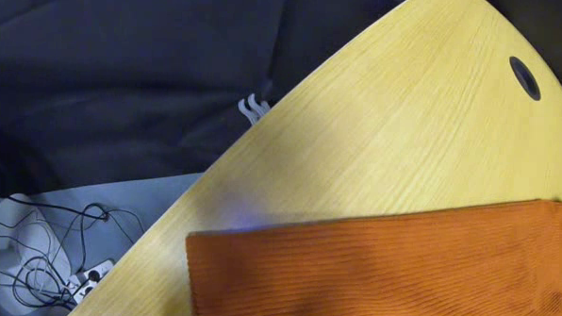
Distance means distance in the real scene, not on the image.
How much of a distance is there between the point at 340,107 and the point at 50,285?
970 mm

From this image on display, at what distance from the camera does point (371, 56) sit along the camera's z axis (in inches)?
6.84

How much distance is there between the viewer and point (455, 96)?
18.7 centimetres

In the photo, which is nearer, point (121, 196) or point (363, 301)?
point (363, 301)

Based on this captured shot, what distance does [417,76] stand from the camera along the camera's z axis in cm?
18.0

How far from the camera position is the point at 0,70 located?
1.221ft

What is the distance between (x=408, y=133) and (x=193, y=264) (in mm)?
143

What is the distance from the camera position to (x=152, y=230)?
0.122 m

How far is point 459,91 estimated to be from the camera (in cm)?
19.0

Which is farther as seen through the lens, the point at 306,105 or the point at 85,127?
the point at 85,127

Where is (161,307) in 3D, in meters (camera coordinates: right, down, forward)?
(-0.054, 0.077, 0.114)

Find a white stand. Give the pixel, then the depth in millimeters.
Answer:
[28, 253], 637 millimeters

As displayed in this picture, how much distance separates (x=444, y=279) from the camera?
0.497 ft

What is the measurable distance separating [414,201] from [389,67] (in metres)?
0.093

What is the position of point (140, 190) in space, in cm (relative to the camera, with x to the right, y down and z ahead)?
(-40.1, 9.3, 79.0)

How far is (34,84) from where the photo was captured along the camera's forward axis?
1.571 feet

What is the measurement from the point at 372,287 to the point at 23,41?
0.598 metres

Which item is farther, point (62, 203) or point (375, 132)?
point (62, 203)
